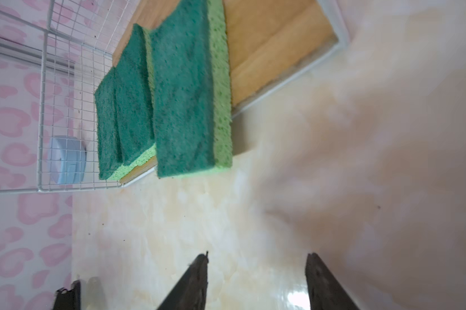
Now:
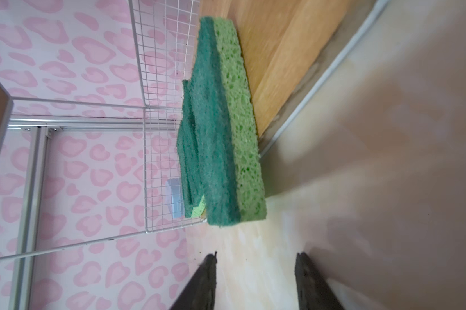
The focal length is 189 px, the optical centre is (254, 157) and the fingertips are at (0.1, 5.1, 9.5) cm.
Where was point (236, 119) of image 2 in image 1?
[217, 85]
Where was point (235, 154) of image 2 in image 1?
[215, 114]
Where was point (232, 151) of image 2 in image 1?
[212, 110]
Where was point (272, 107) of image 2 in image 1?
[251, 85]
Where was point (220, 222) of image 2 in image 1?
[190, 168]
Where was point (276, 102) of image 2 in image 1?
[256, 82]
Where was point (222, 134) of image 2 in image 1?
[206, 94]
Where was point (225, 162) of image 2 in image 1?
[208, 117]
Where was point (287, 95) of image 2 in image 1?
[267, 80]
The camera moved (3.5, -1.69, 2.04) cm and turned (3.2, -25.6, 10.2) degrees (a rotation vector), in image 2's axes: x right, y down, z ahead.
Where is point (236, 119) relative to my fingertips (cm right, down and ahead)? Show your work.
Same point in image 1: (217, 85)
Lens distortion: small
Without the rotation = (217, 85) rotated by (-3.2, 25.6, -10.2) degrees = (291, 97)
Disparity in x = 291 − 236 = 55 px
Pixels from centre = 291 − 254 = 37 px
Depth = (focal length × move right − pixels from centre × move ahead) / disparity = (189 × 3.5 − 37 × 2.04) / 55 = (661.5 − 75.48) / 55 = 586.02 / 55 = 10.7 cm
Right of the camera ≈ -1.0 cm
Down from the camera ≈ -2.0 cm
Offset = (right, down, depth) − fingertips = (-1.0, -2.0, 10.7) − (0.1, 5.1, 9.5) = (-1.1, -7.1, 1.2) cm
Would closing now pinch that exact spot? no
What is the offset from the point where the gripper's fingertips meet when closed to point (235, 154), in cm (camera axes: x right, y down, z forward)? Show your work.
Same point in image 1: (215, 114)
Lens distortion: small
Without the rotation = (215, 114) rotated by (-3.2, 25.6, -10.2) degrees = (294, 125)
Disparity in x = 294 − 235 = 59 px
Pixels from centre = 294 − 254 = 40 px
Depth = (focal length × move right − pixels from centre × move ahead) / disparity = (189 × 3.5 − 40 × 2.04) / 59 = (661.5 − 81.6) / 59 = 579.9 / 59 = 9.8 cm
Right of the camera = (x − centre x) × depth / focal length = (235 − 254) × 9.8 / 189 = -1.0 cm
Down from the camera = (y − centre y) × depth / focal length = (154 − 157) × 9.8 / 189 = -0.2 cm
Offset = (right, down, depth) − fingertips = (-1.0, -0.2, 9.8) − (0.1, 5.1, 9.5) = (-1.1, -5.3, 0.3) cm
Would closing now pinch that exact spot? no
